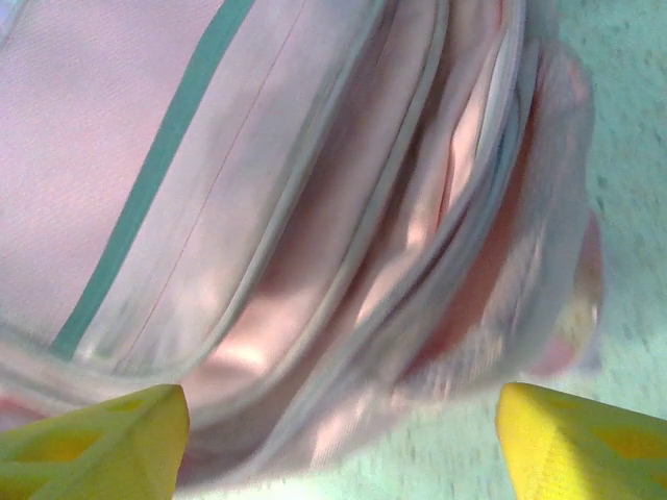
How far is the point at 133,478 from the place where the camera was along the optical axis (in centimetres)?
7.1

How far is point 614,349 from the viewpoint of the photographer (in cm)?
17.3

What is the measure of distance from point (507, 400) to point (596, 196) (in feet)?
0.453

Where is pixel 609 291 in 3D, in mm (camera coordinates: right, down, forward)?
(120, 16, 177)

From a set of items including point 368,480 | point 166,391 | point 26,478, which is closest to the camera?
point 26,478

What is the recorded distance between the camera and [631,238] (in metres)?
0.177

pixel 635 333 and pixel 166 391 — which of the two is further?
pixel 635 333

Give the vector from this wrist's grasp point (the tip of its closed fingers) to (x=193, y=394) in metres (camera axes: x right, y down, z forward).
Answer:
(-0.051, 0.014, 0.048)

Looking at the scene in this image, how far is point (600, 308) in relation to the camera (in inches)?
6.97

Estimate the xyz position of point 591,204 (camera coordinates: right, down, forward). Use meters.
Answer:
(0.116, -0.022, 0.183)

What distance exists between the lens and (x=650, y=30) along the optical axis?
0.186 m

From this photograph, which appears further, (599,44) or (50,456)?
(599,44)

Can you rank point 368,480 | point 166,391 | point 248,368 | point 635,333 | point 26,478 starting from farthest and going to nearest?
point 368,480 → point 635,333 → point 248,368 → point 166,391 → point 26,478

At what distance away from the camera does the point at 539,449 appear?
2.96 inches

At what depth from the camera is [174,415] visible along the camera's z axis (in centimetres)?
8.8

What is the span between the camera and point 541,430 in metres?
0.074

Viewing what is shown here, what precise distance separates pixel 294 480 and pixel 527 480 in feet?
0.507

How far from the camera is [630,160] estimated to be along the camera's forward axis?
181 mm

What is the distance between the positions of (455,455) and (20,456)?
6.76 inches

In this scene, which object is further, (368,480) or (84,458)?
(368,480)

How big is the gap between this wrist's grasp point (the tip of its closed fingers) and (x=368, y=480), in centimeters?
12.7

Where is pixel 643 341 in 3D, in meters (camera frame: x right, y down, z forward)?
(0.131, 0.037, 0.171)

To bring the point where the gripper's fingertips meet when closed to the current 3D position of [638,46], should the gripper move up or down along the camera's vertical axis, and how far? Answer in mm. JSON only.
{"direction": "up", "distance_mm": 131}

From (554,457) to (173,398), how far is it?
75 millimetres

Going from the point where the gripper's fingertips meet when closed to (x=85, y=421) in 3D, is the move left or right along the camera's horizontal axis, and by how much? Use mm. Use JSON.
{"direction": "left", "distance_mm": 46}

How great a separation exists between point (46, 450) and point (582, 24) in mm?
256
